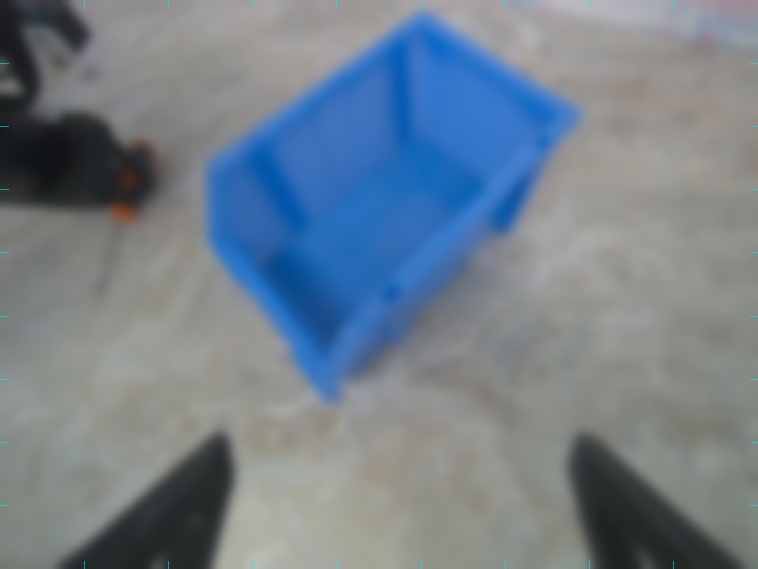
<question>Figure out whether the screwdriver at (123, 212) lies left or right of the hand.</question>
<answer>left</answer>
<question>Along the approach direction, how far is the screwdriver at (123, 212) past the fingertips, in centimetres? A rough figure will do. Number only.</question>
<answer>26</answer>
